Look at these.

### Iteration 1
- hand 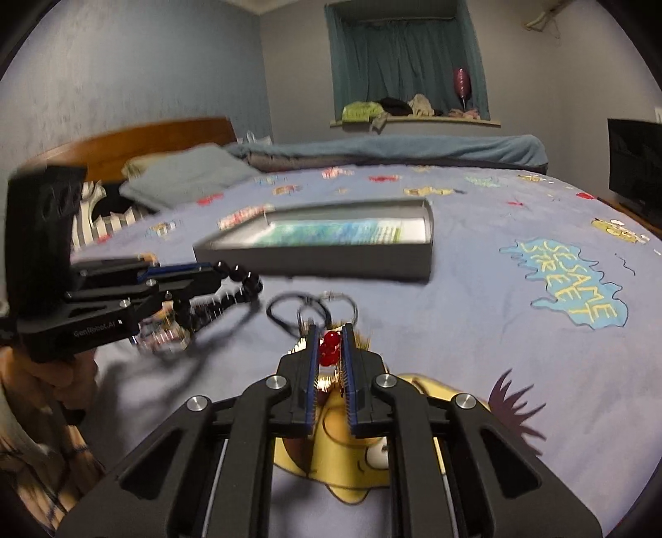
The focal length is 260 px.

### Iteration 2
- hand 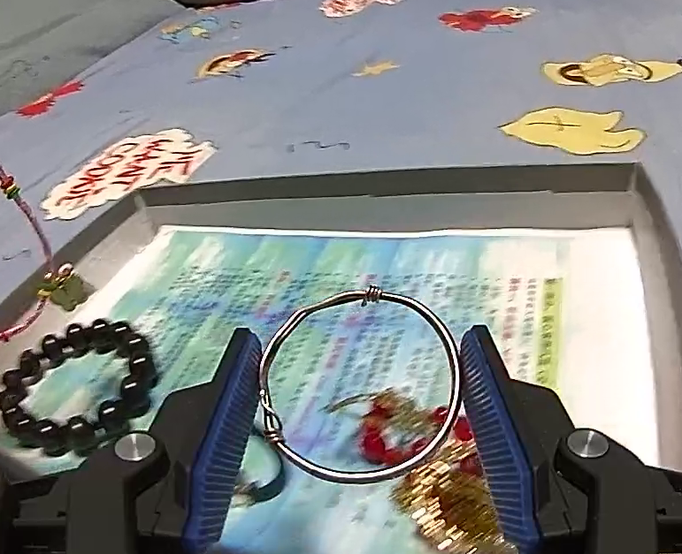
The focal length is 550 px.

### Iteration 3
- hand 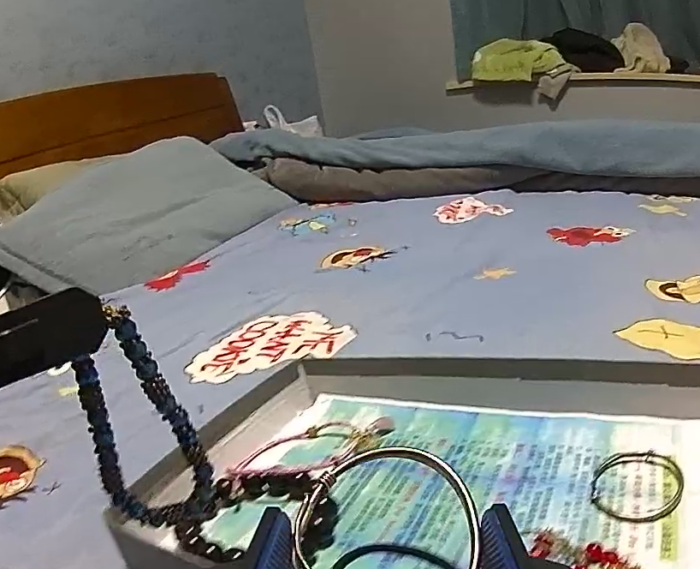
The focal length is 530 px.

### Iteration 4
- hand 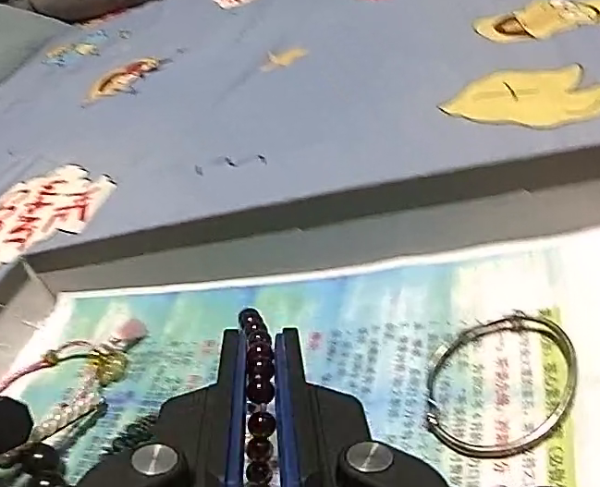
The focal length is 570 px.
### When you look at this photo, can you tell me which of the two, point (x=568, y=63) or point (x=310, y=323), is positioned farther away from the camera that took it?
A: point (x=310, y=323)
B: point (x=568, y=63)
B

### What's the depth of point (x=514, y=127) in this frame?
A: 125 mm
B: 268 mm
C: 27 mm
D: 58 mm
B

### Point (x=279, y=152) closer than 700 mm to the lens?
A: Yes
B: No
A

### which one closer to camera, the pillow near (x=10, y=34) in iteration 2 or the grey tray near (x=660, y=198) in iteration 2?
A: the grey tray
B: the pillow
A

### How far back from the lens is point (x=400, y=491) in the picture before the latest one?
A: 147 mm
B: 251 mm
B

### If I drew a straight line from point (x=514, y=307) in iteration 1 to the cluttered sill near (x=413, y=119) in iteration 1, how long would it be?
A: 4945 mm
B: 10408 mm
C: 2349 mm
C

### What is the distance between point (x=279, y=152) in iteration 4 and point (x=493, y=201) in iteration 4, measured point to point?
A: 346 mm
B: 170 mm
B

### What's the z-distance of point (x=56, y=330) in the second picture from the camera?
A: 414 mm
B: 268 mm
B

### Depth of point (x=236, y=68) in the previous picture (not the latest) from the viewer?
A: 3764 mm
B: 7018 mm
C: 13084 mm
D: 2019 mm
D

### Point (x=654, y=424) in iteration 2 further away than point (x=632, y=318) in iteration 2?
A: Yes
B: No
B

